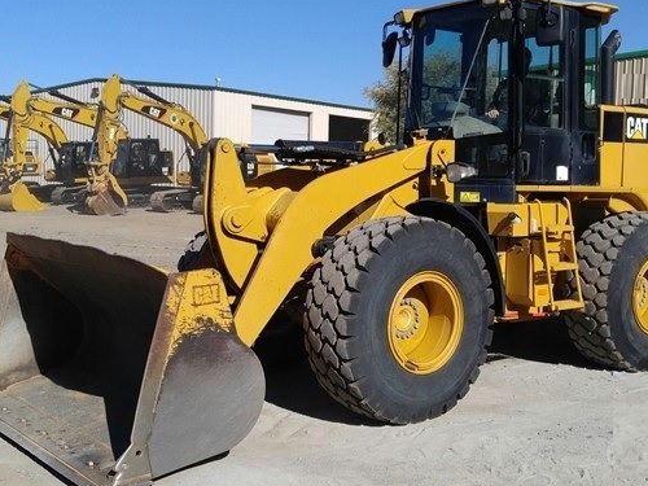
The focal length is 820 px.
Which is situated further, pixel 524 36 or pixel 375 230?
pixel 524 36

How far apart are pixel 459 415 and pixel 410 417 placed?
17.4 inches

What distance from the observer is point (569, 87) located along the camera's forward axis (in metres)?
6.13

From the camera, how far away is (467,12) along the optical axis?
602 cm

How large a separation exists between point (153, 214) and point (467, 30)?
1954 cm

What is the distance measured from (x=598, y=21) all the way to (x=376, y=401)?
369cm

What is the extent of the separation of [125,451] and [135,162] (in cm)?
2484

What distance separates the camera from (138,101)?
80.8ft

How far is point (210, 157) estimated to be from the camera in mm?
4854

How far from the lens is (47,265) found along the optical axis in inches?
214

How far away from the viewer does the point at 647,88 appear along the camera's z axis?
621 inches

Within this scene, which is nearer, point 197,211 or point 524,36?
point 524,36

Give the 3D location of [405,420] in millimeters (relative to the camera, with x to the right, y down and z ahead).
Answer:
(475, 1041, 4821)

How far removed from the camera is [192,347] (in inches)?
157

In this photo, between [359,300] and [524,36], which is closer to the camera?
[359,300]

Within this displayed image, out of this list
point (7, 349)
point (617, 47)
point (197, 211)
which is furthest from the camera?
point (197, 211)

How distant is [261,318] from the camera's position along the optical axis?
457 cm

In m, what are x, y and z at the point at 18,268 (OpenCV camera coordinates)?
(-2.01, 0.17, 5.50)

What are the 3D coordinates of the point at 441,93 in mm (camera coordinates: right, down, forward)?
(888, -1128, 6217)

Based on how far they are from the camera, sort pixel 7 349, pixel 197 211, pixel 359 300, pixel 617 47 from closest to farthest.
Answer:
1. pixel 359 300
2. pixel 7 349
3. pixel 617 47
4. pixel 197 211

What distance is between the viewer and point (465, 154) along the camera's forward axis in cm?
590

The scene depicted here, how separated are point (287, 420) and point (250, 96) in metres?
28.1

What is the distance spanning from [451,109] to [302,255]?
199cm
